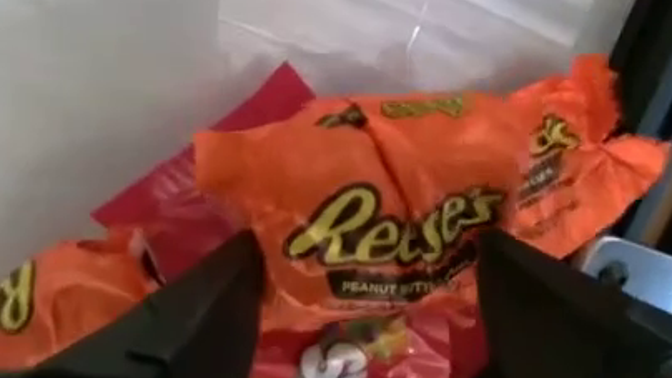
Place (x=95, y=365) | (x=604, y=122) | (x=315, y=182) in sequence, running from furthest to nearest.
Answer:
(x=604, y=122) → (x=315, y=182) → (x=95, y=365)

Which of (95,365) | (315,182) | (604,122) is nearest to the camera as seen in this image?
(95,365)

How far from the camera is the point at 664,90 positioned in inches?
5.58

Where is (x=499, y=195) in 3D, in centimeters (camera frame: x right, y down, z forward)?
(3.3, 0.1, 10.9)

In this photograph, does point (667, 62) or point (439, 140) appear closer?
point (439, 140)

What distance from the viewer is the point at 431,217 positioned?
10.2 centimetres

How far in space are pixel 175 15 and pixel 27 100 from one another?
0.035 metres

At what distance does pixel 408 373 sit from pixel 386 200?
57mm

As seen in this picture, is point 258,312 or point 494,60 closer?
point 258,312

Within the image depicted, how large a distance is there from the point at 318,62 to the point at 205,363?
78 mm

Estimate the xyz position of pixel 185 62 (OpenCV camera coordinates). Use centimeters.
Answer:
(-3.3, -2.7, 11.5)

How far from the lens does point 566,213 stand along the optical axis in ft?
0.436

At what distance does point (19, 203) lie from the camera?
0.369 feet

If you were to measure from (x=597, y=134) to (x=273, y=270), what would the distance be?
0.293ft

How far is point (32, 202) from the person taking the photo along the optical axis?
0.113m

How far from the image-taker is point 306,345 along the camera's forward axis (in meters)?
0.123

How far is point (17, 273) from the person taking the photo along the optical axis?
0.097 metres

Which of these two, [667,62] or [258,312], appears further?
[667,62]

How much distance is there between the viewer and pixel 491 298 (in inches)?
3.96

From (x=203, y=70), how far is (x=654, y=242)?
0.145m

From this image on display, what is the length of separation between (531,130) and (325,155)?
0.164 ft

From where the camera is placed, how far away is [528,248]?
3.77 inches

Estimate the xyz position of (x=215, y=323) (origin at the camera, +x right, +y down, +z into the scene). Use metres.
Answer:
(-0.016, 0.018, 0.071)
